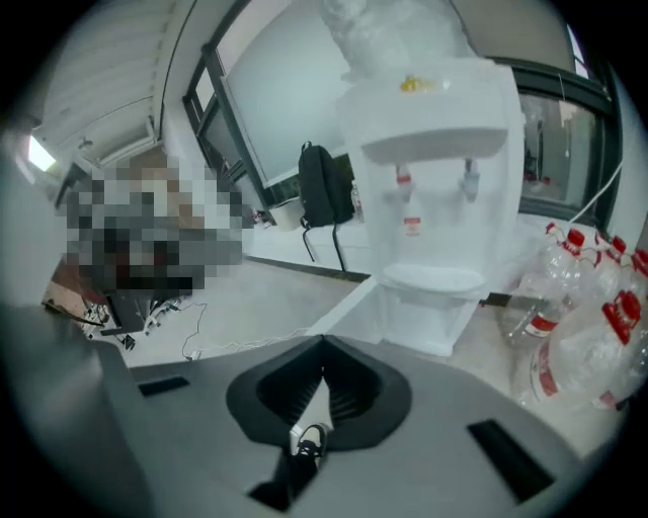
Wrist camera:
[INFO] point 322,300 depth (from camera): 978 mm
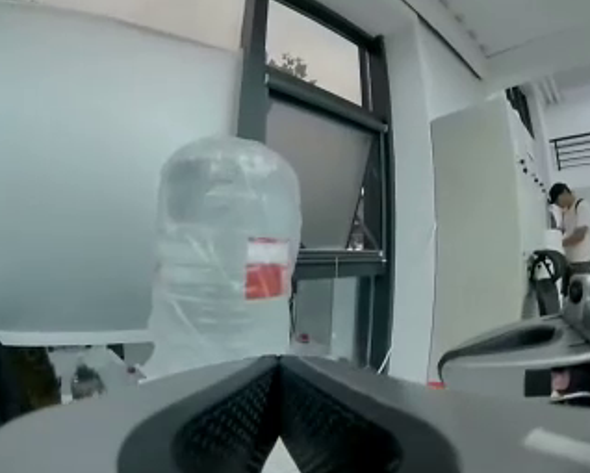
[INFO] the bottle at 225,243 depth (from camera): 405 mm
